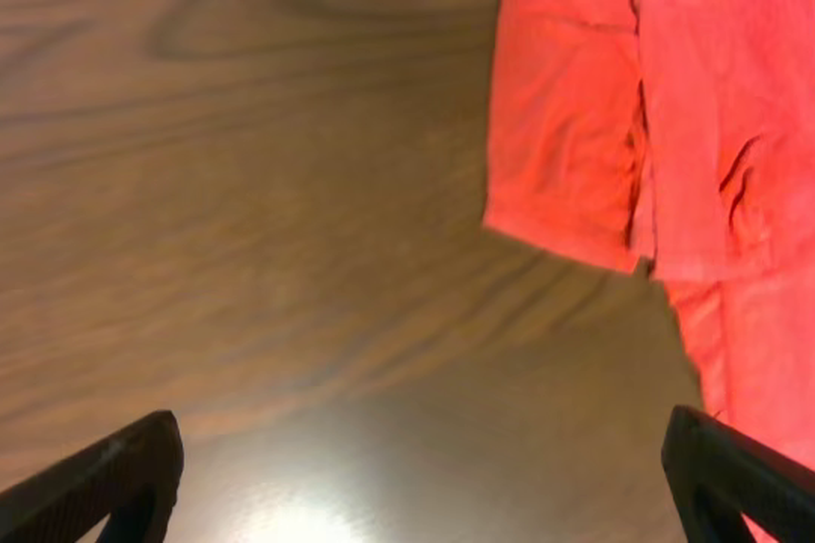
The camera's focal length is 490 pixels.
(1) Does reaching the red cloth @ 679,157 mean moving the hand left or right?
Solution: Right.
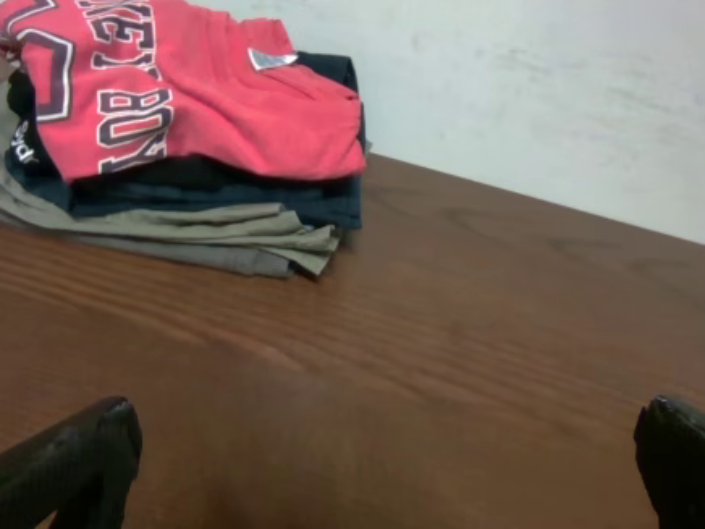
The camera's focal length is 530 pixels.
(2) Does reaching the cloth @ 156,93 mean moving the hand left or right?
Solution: Left.
